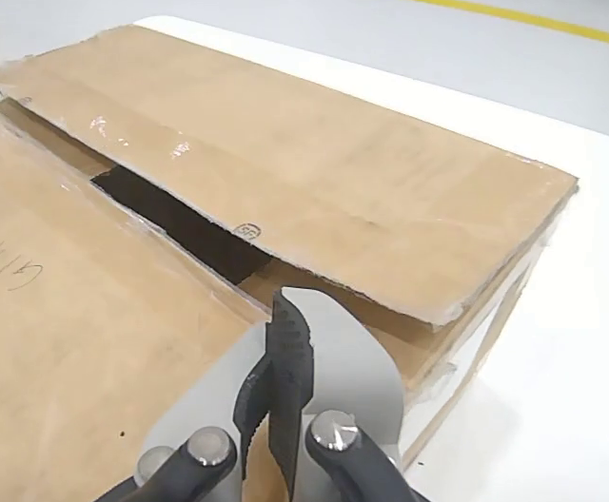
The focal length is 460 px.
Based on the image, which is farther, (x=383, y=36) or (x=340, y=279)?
(x=383, y=36)

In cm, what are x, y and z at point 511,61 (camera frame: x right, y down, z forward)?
(76.1, -70.2, 183.0)

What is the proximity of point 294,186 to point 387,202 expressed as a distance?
3.7 centimetres

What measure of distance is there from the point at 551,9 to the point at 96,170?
2.42 meters

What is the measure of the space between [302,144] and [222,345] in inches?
4.17

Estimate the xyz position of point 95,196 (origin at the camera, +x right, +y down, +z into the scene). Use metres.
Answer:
(-0.094, -0.024, 0.204)

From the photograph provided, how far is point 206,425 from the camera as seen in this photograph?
8.8cm

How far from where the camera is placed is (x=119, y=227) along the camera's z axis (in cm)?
18.9

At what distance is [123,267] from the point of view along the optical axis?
0.17 m

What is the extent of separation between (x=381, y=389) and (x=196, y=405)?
40 mm

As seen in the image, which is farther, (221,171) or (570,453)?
(570,453)

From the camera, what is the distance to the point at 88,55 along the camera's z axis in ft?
0.97

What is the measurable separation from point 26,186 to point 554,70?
6.455ft

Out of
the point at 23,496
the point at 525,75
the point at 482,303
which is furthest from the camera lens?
the point at 525,75

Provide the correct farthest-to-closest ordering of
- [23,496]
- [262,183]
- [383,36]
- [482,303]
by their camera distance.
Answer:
[383,36] > [262,183] > [482,303] > [23,496]

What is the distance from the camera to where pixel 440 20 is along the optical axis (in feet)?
6.86

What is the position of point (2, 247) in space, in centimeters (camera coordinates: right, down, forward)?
(-12.9, -0.2, 18.8)

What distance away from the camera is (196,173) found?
0.646ft

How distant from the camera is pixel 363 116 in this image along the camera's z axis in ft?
0.76

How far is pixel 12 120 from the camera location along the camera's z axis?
264 mm

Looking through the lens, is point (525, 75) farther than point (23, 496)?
Yes

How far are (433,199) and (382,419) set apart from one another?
0.11 m

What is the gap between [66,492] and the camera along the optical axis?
4.65 inches
